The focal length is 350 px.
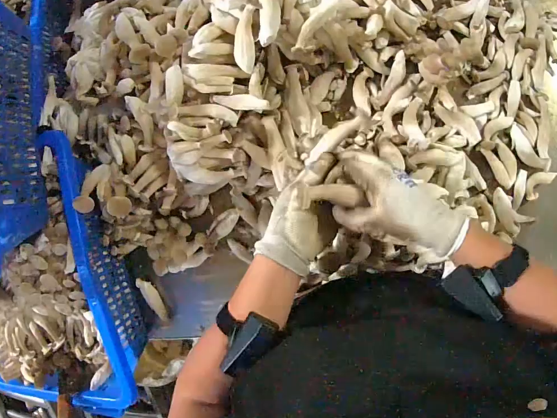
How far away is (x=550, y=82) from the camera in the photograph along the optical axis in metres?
0.432

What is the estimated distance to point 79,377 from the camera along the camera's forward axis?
607 mm

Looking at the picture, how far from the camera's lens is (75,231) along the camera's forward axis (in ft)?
1.491

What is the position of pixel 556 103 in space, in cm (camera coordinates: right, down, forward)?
(47.4, -18.8, 43.4)

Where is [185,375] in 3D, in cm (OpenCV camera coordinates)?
(-9.8, 17.1, 32.0)

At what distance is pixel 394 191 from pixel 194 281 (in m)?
0.448

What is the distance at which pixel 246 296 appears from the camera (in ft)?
1.215

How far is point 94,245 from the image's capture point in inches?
20.11

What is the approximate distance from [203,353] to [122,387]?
25.6 cm

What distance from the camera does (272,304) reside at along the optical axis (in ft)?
1.194

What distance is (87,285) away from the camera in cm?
45.5

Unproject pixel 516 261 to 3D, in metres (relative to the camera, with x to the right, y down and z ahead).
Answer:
(0.236, 0.051, 0.284)

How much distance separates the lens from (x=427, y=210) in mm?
320

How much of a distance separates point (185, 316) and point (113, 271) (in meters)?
0.166

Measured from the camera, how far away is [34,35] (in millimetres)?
488
